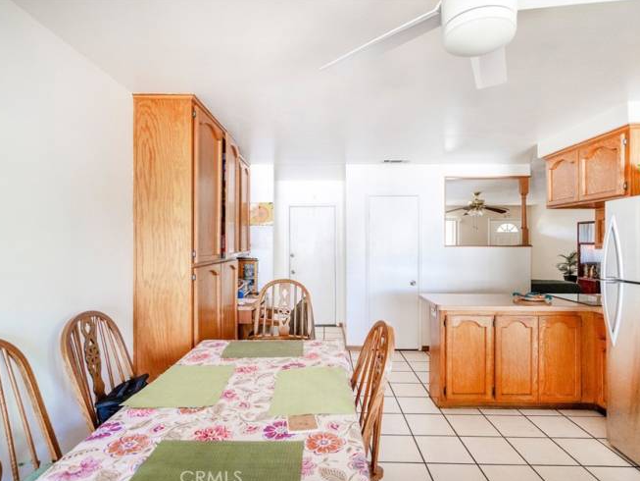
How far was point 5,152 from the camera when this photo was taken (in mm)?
1169

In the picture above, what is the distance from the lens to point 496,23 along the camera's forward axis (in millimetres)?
903

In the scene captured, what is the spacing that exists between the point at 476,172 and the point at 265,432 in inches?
152

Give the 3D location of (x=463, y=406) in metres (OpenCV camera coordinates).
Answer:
(1.16, 1.34, 2.59)

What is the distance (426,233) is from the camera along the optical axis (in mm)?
3982

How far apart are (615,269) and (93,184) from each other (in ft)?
9.89

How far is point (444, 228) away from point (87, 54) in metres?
3.71

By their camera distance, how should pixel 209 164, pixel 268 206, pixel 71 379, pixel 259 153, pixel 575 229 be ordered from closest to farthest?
1. pixel 71 379
2. pixel 209 164
3. pixel 259 153
4. pixel 268 206
5. pixel 575 229

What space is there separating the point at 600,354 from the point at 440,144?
84.6 inches

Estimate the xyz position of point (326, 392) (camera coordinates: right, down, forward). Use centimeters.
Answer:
(3, 58, 124)

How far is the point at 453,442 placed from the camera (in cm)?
213

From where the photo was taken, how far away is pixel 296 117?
7.71 ft

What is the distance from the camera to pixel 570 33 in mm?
1372

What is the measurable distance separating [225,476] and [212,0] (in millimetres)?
1518

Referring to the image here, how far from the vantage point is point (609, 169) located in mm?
2355

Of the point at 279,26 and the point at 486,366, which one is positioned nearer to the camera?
the point at 279,26

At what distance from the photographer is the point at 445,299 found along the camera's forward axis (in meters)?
2.82

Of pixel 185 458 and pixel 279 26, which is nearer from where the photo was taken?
pixel 185 458

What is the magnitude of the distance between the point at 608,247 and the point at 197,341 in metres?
2.66

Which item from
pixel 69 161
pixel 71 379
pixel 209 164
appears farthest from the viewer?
pixel 209 164

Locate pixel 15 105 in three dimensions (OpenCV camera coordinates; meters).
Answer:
(-1.14, -0.51, 1.21)

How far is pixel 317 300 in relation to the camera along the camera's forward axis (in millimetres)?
4909

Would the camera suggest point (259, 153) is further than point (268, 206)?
No
